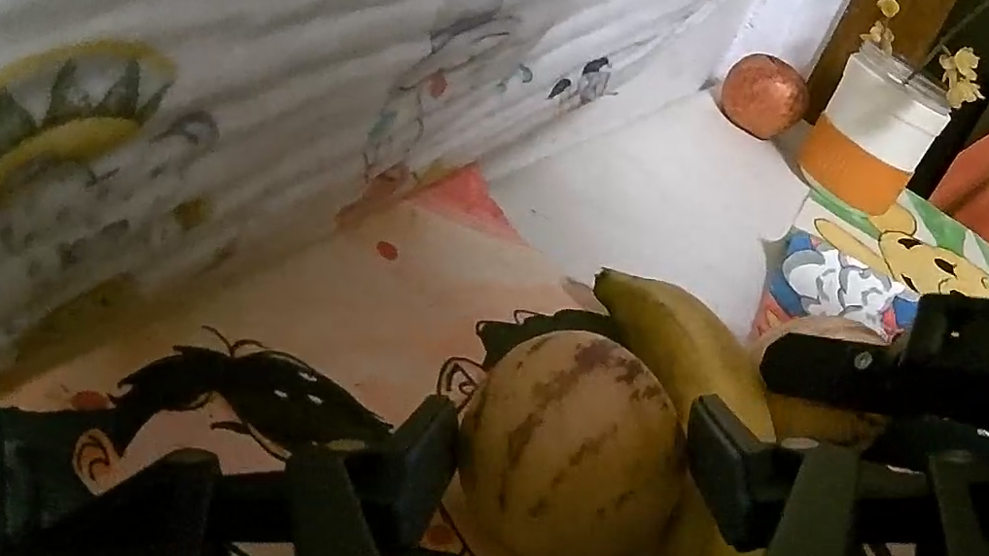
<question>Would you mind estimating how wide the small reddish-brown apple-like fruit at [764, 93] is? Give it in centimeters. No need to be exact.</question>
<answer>About 6 cm, judging by the image.</answer>
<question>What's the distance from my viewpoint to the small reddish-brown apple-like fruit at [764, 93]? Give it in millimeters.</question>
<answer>The small reddish-brown apple-like fruit at [764, 93] sits about 496 mm away.</answer>
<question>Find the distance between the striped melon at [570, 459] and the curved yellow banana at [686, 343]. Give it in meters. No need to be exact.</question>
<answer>Somewhere around 0.08 m.</answer>
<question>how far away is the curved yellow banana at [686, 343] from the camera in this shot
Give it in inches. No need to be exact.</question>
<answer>Approximately 8 in.</answer>
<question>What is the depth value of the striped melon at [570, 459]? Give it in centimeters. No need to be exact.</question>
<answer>It's about 13 cm away.</answer>
